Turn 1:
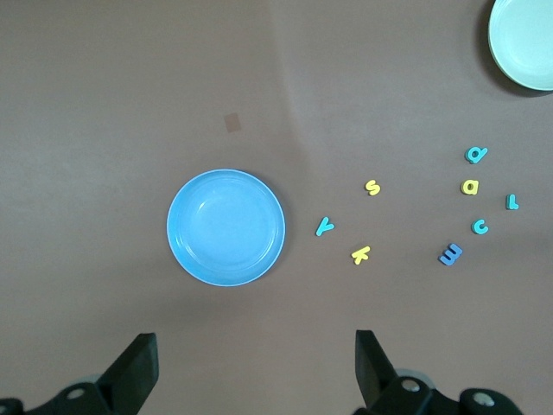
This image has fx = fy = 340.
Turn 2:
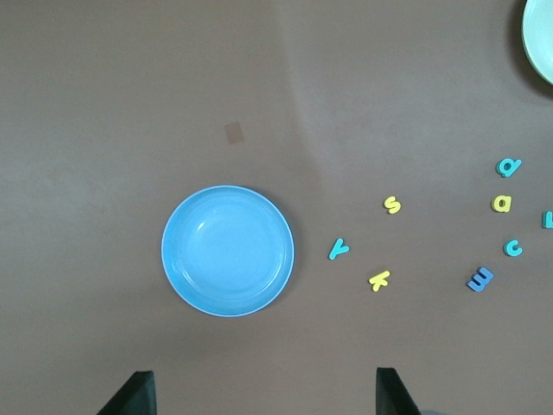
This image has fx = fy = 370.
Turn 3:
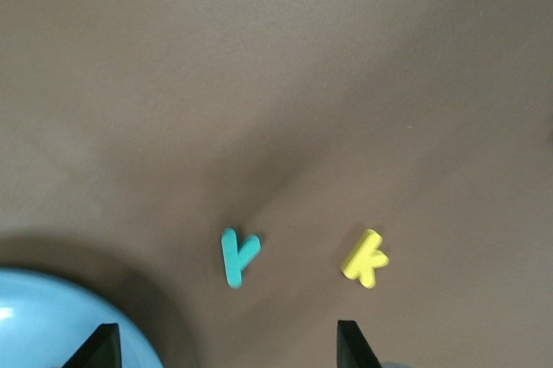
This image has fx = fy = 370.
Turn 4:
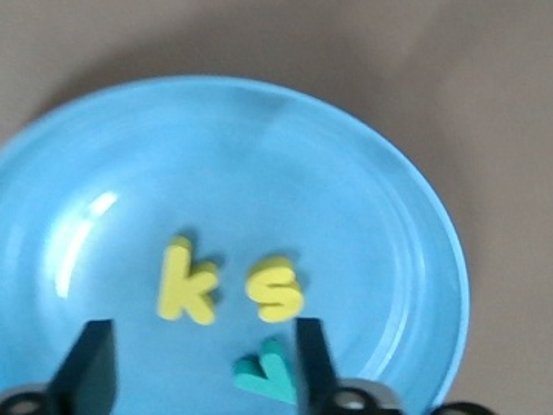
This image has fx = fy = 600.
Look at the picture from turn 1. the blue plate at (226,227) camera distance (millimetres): 578
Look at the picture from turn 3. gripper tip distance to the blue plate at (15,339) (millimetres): 151
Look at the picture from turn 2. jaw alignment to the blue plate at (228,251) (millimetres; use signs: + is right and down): [-88, -2]
